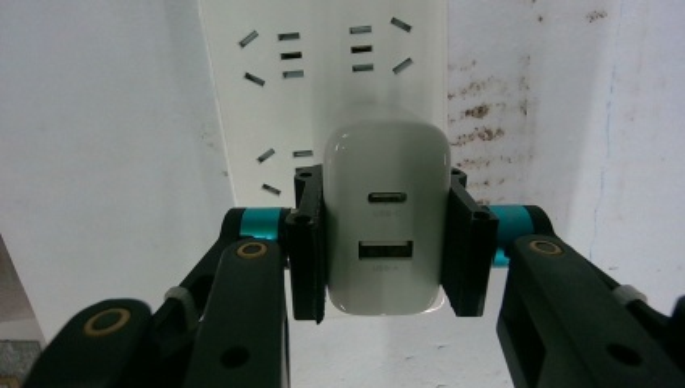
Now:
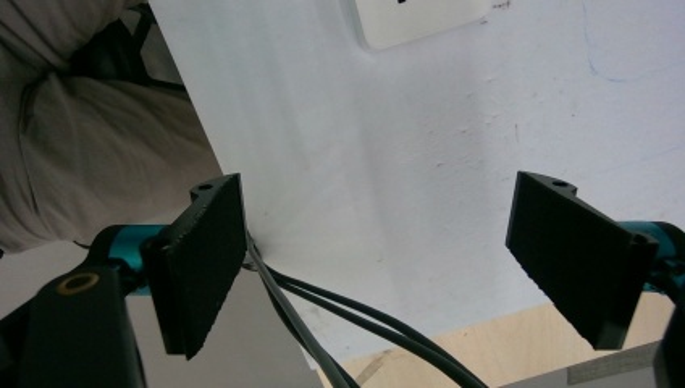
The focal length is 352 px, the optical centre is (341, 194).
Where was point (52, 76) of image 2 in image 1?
out of view
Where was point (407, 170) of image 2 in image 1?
out of view
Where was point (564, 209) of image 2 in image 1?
on the gripper
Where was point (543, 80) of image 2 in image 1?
hidden
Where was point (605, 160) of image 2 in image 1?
out of view
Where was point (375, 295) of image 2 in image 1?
out of view
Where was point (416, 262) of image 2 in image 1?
out of view
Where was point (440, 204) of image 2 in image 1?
out of view
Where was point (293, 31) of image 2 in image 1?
[173, 244]
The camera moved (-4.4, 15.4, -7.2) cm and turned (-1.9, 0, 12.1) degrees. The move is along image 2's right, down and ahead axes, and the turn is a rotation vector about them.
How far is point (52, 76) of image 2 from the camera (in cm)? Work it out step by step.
Same point in image 1: out of view, so can't triangulate
Depth ≈ 39.5 cm
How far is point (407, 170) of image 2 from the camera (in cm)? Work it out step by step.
Same point in image 1: out of view, so can't triangulate
Depth ≈ 29.0 cm
